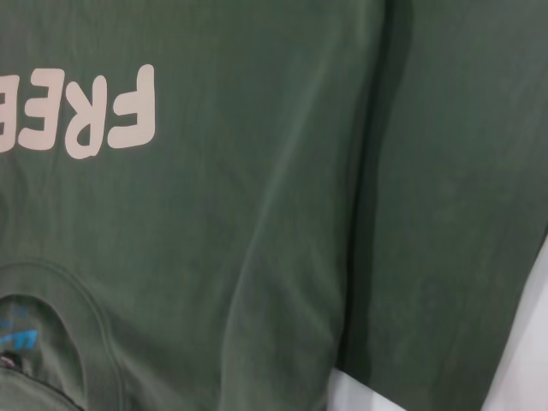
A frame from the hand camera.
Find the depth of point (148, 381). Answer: approximately 0.282 meters
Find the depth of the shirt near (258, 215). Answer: approximately 0.262 meters
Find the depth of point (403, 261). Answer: approximately 0.228 meters
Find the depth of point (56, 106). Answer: approximately 0.343 meters
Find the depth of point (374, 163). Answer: approximately 0.239 meters
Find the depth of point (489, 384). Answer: approximately 0.208 meters
